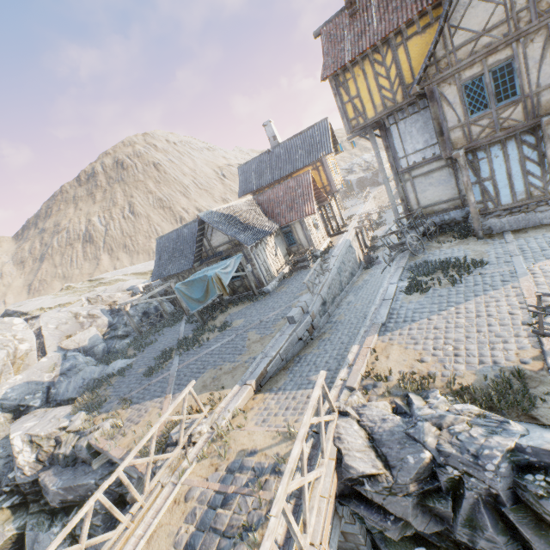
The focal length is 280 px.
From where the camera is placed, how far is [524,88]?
32.7ft

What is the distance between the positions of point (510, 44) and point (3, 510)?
26101 mm

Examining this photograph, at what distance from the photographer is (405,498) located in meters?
4.94

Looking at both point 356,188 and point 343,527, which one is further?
point 356,188

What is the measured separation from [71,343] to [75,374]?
4.72 meters

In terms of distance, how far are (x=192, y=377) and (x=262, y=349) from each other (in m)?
3.27

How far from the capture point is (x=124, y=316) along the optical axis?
76.2 ft

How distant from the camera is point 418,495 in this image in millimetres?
4988

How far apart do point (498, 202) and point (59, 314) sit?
30.0m

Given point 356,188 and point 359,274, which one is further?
point 356,188

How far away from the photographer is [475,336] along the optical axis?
7.23 m

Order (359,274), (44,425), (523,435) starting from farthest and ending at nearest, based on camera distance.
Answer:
(359,274), (44,425), (523,435)

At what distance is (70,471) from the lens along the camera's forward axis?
1059cm

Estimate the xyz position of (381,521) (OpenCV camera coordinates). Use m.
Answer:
(2.01, 4.63, 5.17)

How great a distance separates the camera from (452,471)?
4844 mm

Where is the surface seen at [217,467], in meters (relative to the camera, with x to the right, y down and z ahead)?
(-1.38, 4.63, 6.62)

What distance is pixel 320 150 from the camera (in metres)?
23.7

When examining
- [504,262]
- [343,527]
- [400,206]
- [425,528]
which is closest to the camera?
[425,528]

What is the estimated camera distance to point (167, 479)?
688 cm

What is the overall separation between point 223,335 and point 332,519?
1013 cm

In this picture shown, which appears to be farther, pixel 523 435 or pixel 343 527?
pixel 343 527

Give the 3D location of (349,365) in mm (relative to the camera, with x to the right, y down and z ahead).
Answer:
(2213, 2699, 8188)

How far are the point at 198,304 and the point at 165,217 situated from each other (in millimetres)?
67834
